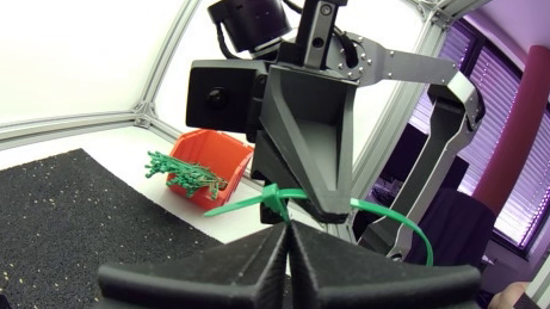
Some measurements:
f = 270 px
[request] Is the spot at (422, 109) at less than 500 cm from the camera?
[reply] Yes
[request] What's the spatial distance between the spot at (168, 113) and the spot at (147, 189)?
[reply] Estimated: 40.8 cm.
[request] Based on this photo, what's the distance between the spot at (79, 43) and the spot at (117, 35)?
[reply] Estimated: 12.7 cm.
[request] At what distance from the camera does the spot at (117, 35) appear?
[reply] 56.7 cm, roughly.
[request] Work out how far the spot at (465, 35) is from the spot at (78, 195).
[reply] I get 304.1 cm.
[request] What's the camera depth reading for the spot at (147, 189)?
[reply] Its depth is about 51.2 cm.
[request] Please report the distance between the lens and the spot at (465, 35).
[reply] Maybe 201.3 cm.
